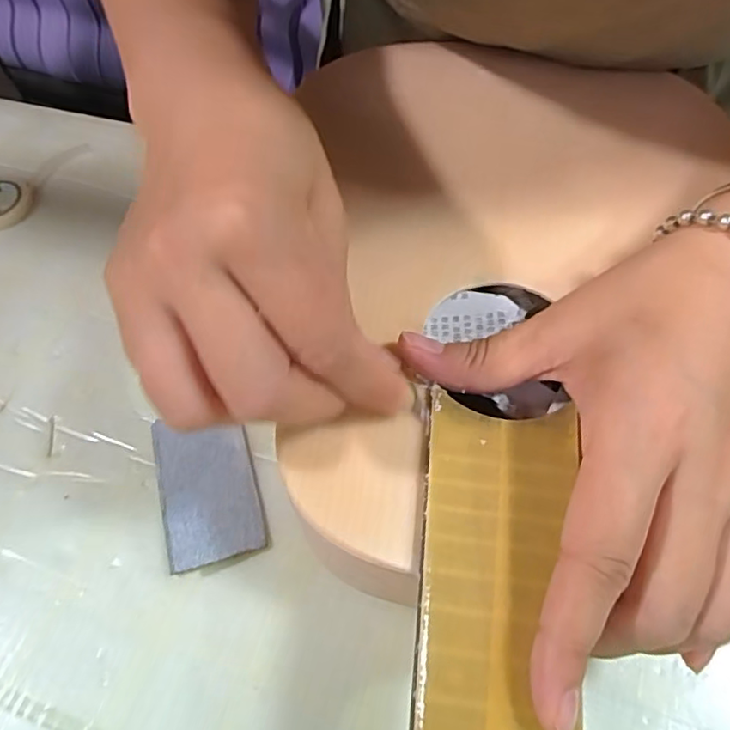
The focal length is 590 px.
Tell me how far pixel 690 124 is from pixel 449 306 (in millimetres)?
153

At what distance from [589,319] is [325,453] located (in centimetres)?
9.4

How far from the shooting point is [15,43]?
1275mm

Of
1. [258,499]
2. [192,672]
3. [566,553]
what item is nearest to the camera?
[566,553]

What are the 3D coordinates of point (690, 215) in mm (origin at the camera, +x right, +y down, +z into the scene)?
(103, -48, 187)

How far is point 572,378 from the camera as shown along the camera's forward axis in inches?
7.11

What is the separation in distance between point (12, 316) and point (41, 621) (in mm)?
169

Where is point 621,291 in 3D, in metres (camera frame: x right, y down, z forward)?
(0.078, -0.022, 0.179)

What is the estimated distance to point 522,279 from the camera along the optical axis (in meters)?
0.226

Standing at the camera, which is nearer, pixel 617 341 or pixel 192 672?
pixel 617 341

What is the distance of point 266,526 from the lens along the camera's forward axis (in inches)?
10.06

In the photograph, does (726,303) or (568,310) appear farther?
(568,310)

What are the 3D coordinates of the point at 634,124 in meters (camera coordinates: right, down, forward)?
(0.130, -0.116, 0.284)

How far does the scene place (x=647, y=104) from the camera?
28.0 centimetres

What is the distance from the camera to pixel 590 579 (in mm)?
148

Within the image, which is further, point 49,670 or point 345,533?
point 49,670

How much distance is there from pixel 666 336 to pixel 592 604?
0.246 feet

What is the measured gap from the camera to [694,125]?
0.270 m

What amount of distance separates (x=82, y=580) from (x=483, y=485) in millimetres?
180

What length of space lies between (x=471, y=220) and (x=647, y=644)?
16.4 centimetres

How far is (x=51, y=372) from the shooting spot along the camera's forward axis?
0.307m

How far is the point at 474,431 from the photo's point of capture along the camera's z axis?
191mm

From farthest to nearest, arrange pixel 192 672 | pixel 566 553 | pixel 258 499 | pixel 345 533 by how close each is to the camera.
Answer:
pixel 258 499 > pixel 192 672 > pixel 345 533 > pixel 566 553
